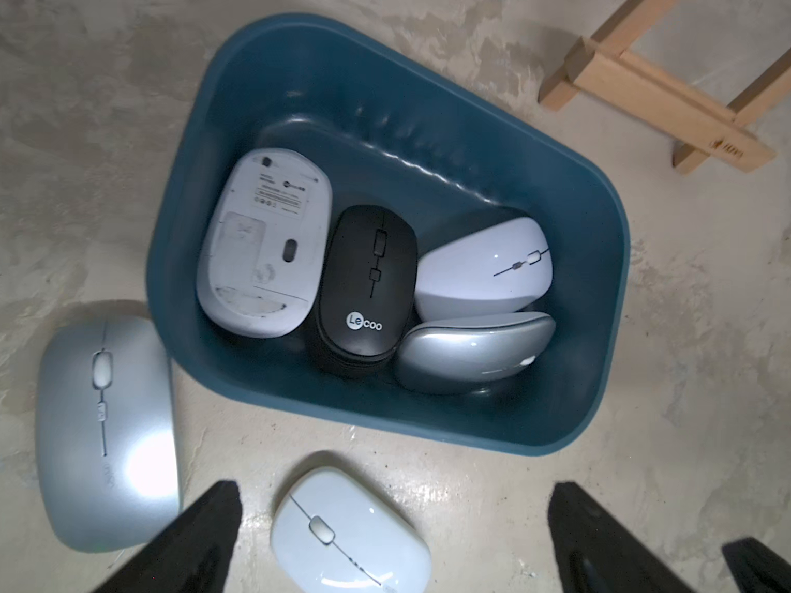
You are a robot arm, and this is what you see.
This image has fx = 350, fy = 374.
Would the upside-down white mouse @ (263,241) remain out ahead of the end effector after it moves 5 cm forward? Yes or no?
yes
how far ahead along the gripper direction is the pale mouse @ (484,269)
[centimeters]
14.6 cm
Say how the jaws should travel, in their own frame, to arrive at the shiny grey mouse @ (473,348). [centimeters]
4.5 cm to the right / 3.1 cm down / 11.5 cm forward
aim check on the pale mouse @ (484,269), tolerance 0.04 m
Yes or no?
no
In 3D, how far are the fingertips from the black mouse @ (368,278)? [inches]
4.8 in
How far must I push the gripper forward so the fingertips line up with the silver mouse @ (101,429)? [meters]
0.056 m
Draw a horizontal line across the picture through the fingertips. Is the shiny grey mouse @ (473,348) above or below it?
above
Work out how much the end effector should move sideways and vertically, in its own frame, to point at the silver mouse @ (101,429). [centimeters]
13.7 cm to the left / 3.3 cm down
